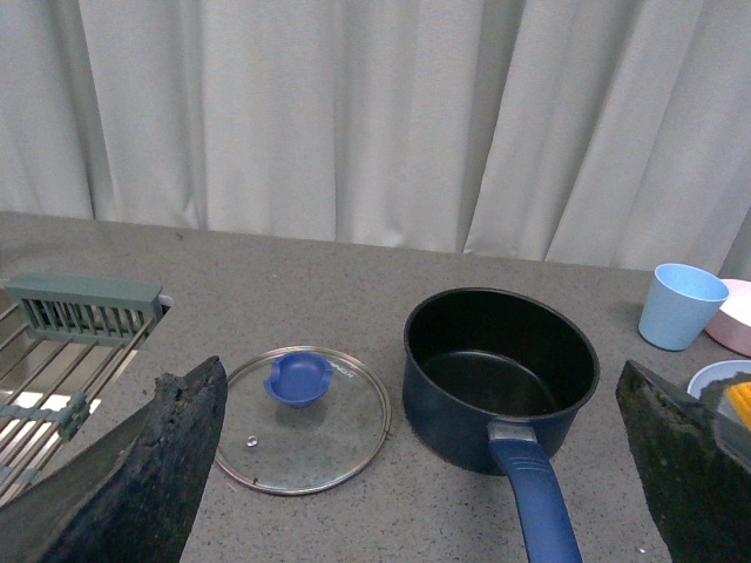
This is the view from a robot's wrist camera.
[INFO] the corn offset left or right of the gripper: Right: 30.8cm.
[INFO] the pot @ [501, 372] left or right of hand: Right.
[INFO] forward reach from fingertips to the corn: 22.5cm.
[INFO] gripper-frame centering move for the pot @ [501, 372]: Right: 12.4cm, down: 25.6cm.
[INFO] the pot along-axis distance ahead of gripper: 30.5cm.
